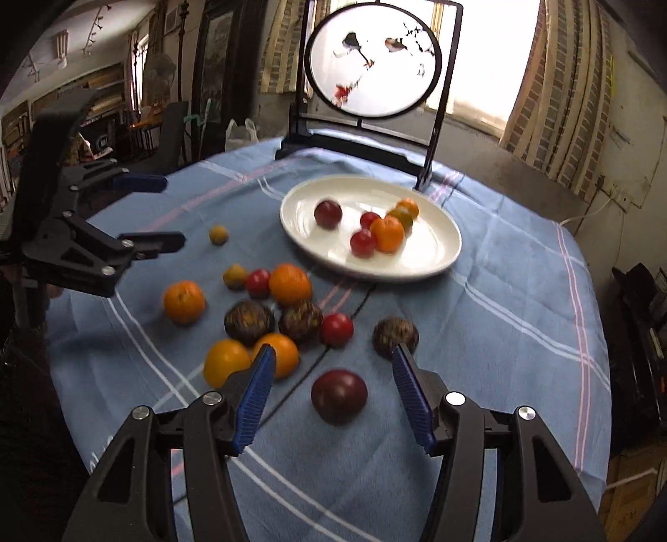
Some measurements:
To move the view from the red tomato at (x=337, y=330) over to the yellow-green fruit at (x=234, y=277), should the frame pan right or left? left
If the red tomato at (x=337, y=330) is handed over to where the yellow-green fruit at (x=234, y=277) sits, which way does it travel in the image, right or left? left
